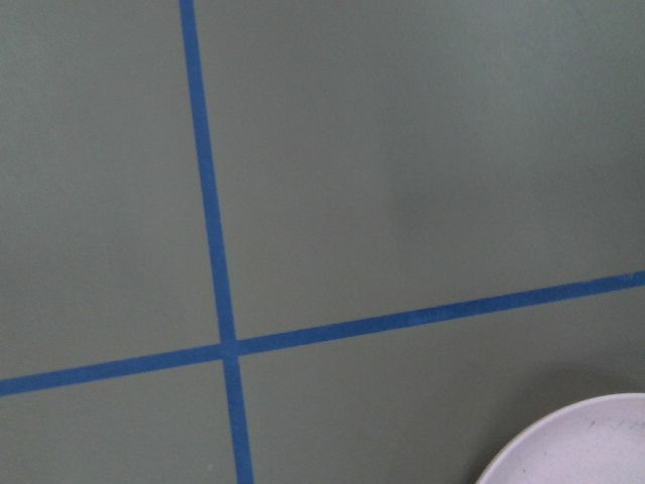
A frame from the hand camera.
- Compute the depth of the surface at [381, 354] in camera coordinates.
1: 4.5in 2: 11.7in 3: 7.3in
- 2
- Find the distance between the surface at [13, 435] and the surface at [414, 62].
1: 27.6in 2: 13.9in 3: 7.0in
- 2
- I'd like to know the distance between the surface at [381, 354] and the surface at [627, 169].
1: 4.2in 2: 8.3in
- 2
- Estimate the real-world distance between the surface at [89, 64] and the surface at [108, 136].
1: 1.4in 2: 2.1in
- 2
- Can you tell how far the surface at [13, 435] is from the camera?
1: 11.1in 2: 19.5in
- 1
- Looking at this photo, what's the depth of the surface at [89, 64]?
1: 12.4in 2: 19.1in 3: 8.1in
- 1
- Is the surface at [627, 169] more distant from the camera than 7in?
1: Yes 2: No
- 1
